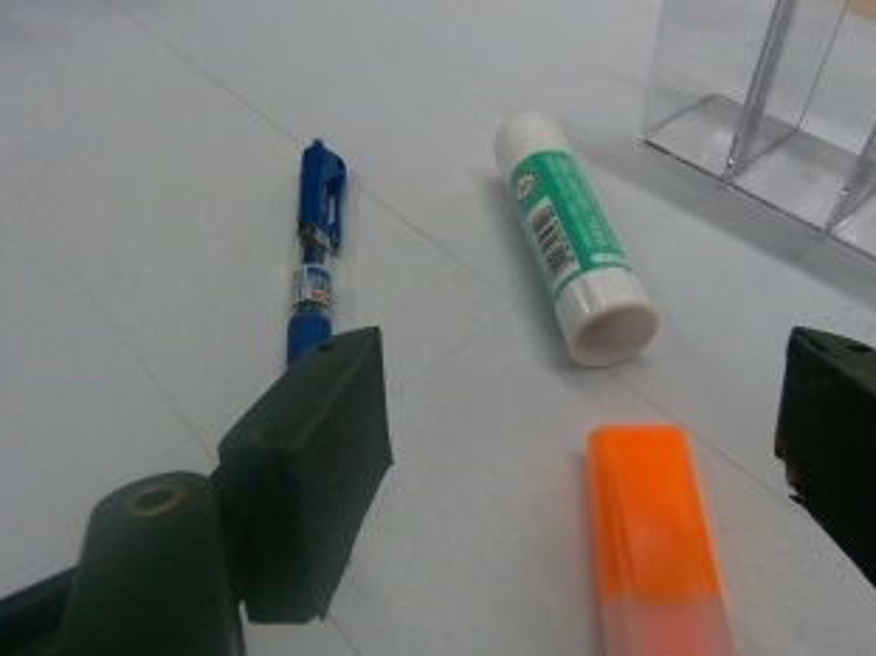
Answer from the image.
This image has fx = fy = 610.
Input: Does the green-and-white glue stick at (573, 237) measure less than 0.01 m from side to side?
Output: no
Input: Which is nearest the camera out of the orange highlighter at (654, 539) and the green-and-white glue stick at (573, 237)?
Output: the orange highlighter
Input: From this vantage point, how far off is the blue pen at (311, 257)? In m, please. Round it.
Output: around 0.19 m
